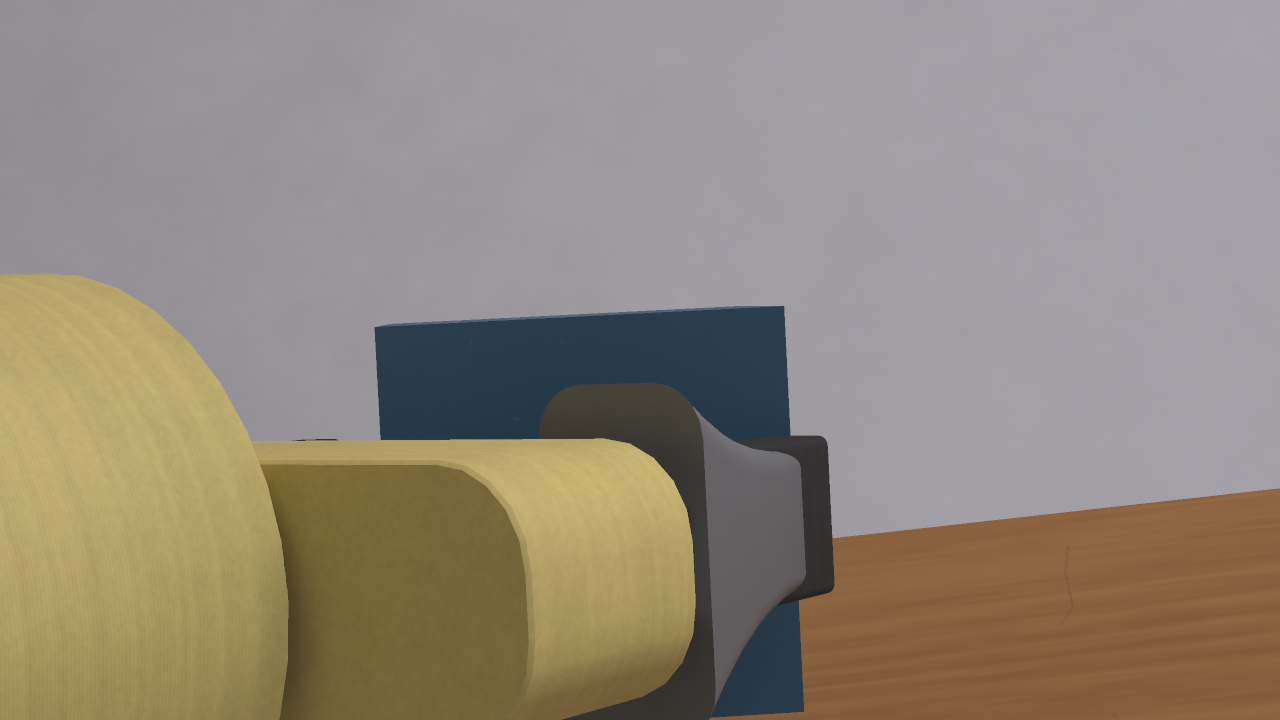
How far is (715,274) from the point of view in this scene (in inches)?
49.77

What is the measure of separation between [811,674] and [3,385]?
0.262 meters

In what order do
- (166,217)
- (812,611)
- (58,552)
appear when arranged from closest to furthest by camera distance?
(58,552) < (812,611) < (166,217)

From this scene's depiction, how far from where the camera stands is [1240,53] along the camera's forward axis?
4.354 ft

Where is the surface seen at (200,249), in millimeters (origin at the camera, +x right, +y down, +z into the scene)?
(-238, -60, 1271)

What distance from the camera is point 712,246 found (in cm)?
127.2

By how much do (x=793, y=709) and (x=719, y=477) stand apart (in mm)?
65

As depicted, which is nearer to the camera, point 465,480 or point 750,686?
point 465,480

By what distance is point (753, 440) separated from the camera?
300 millimetres

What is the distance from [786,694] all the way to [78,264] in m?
1.011

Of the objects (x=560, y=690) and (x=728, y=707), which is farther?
(x=728, y=707)

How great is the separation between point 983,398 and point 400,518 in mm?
1017

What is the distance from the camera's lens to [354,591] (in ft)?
0.785

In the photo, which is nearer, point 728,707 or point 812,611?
point 728,707

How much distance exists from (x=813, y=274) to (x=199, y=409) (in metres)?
1.035

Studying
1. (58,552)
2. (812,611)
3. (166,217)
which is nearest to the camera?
(58,552)

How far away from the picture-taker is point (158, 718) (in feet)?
0.748

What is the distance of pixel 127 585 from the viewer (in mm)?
224

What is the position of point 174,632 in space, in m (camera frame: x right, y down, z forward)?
(-0.045, 0.027, 0.228)

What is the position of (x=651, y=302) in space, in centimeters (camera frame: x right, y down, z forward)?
(0.6, -3.1, 125.7)

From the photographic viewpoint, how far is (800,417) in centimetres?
122.6

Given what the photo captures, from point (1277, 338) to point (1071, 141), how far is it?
15.8cm

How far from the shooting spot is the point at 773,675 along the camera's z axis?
31.3cm
